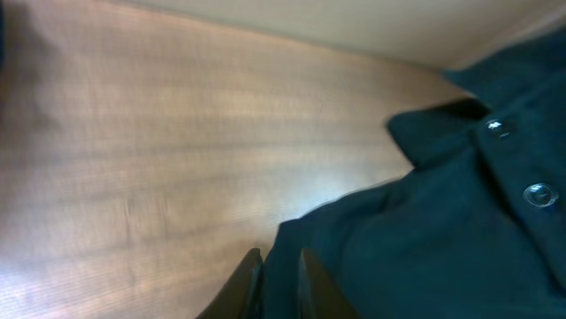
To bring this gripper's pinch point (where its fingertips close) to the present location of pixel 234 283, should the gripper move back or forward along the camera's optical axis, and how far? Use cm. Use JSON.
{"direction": "back", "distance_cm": 2.7}

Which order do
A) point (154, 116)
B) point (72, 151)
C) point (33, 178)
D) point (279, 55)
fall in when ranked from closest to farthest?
point (33, 178) → point (72, 151) → point (154, 116) → point (279, 55)

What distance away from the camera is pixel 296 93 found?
492 millimetres

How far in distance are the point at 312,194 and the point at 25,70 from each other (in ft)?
1.199

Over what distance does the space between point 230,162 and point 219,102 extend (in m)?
0.093

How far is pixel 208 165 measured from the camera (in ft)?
1.169

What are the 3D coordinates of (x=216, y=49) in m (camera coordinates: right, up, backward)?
(-0.105, 0.173, -0.445)

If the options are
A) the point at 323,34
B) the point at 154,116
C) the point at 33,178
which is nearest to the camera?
the point at 33,178

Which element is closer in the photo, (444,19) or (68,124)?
(68,124)

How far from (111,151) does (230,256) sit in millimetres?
173

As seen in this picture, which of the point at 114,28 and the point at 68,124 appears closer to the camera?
the point at 68,124

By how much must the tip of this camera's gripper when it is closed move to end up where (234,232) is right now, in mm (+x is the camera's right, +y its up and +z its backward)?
(-56, -51, -241)

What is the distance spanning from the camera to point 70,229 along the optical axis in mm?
261

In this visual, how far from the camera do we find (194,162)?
348mm

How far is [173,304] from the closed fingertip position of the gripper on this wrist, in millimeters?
235

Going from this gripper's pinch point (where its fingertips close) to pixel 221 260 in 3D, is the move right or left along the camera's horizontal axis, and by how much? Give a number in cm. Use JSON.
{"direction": "left", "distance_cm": 6.7}

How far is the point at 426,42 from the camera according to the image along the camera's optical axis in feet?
2.308

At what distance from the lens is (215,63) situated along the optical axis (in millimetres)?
432

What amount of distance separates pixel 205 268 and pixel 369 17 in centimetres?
53.9

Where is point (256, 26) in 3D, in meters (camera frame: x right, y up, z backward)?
(-0.047, 0.239, -0.509)

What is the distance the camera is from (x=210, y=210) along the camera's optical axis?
0.334 metres

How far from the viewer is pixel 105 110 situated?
1.062 ft

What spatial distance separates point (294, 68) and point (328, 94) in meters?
0.080

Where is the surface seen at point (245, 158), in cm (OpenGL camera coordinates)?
(-5.1, 0.3, -38.8)

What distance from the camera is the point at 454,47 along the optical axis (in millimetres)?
762

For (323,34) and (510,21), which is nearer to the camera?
(323,34)

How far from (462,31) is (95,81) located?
0.787 m
